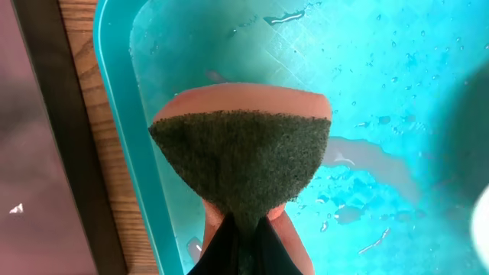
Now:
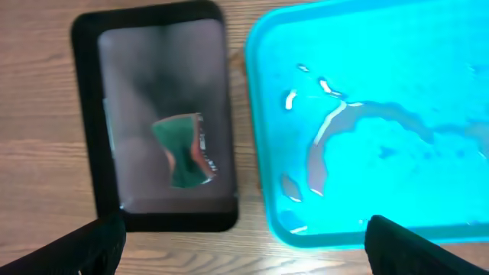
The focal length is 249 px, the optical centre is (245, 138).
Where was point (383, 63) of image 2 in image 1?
[359, 75]
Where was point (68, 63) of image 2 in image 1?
out of view
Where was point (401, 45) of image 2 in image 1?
[394, 44]
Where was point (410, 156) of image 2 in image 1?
[382, 217]
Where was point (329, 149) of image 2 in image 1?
hidden
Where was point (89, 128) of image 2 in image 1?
out of view
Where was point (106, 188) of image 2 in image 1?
out of view
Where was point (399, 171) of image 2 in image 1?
[363, 235]
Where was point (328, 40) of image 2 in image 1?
[264, 26]
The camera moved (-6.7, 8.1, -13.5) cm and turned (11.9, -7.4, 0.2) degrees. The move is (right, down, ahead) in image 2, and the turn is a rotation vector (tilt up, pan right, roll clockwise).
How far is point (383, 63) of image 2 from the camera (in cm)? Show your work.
In image 1: (359, 75)
Lens distortion: small
With the camera's turn undone = (359, 75) rotated by (-11.9, 7.4, -0.2) degrees = (396, 125)
Shift in y = 125 - 63 = 62 px
Pixels from centre = 125 - 138 = -13 px
Depth = (focal length * move down - pixels from centre * move ahead) / shift = (249 * 8.1 - (-13) * (-13.5)) / 62 = (2016.9 - 175.5) / 62 = 1841.4 / 62 = 29.7 cm
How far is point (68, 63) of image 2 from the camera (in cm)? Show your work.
In image 1: out of view, so can't triangulate
Depth by eye: about 33.5 cm
